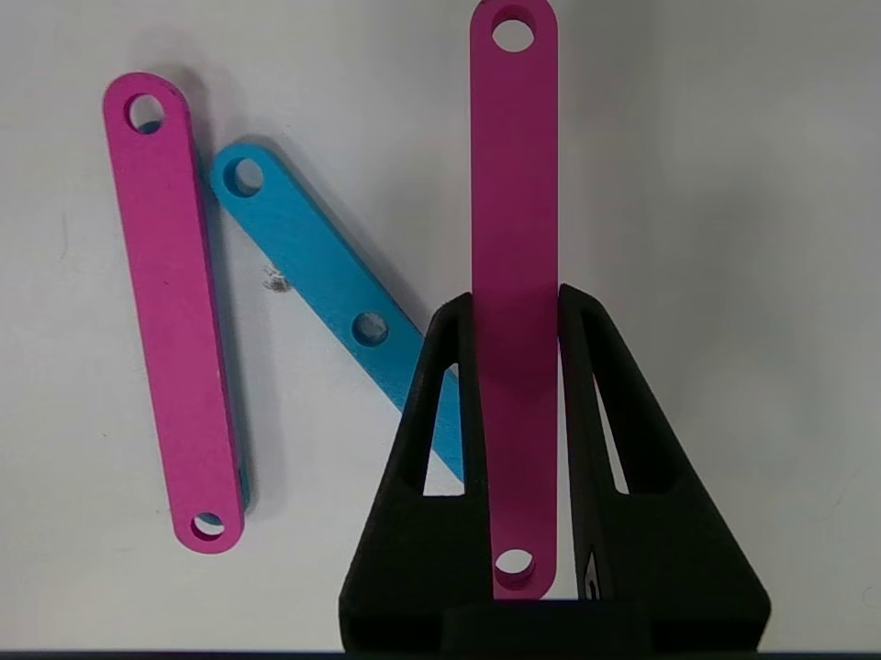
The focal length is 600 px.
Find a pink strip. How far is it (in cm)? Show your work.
Location: (515, 76)
Edges: (473, 299), (556, 299)
Size in pixels = 556 - 473 = 83 px
Physical size ≈ 1.8 cm
Depth = focal length × physical size / size in pixels = 600 × 1.8 / 83 = 13.0 cm
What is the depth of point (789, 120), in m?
0.16
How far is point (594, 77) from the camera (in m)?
0.15
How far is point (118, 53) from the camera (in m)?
0.15
